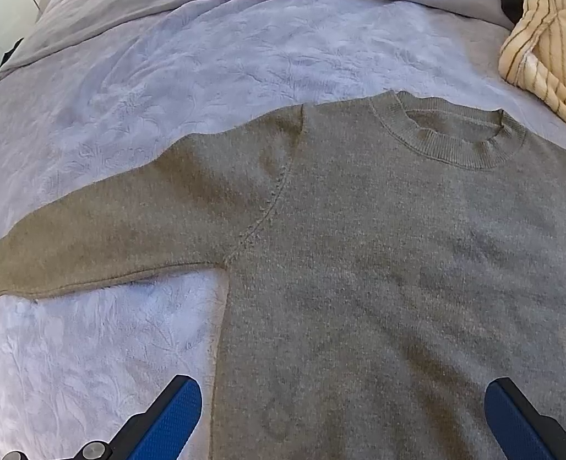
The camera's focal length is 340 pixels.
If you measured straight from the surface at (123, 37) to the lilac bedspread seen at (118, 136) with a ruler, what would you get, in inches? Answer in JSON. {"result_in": 9.3}
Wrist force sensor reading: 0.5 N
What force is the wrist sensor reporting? 0.5 N
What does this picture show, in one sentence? It shows a knitted sweater spread out on a bed, seen from above a gripper with blue pads.
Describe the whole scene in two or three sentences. A knitted olive-grey sweater with a ribbed round neck is laid out on a pale lilac bed cover with a raised pattern. One sleeve is stretched out to the left, and a cream striped piece of fabric sits in the top right corner. Two gripper fingers with blue pads show at the bottom of the view.
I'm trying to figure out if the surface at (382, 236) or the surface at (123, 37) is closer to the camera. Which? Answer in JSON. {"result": "surface at (382, 236)"}
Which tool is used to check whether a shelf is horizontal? A spirit level
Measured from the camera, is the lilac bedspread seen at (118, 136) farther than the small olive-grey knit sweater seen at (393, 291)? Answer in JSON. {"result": true}
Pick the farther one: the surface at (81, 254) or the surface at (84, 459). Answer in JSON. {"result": "surface at (81, 254)"}
